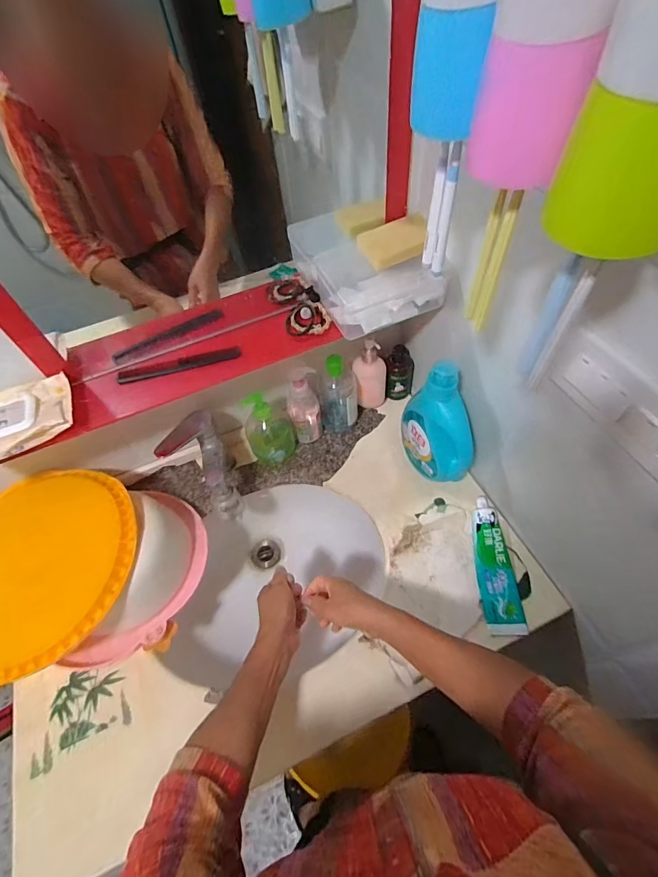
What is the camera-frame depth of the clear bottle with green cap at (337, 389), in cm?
76.7
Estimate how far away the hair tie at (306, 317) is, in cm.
61.3
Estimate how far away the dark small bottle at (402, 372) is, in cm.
79.8
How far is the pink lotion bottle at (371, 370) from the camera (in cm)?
77.2
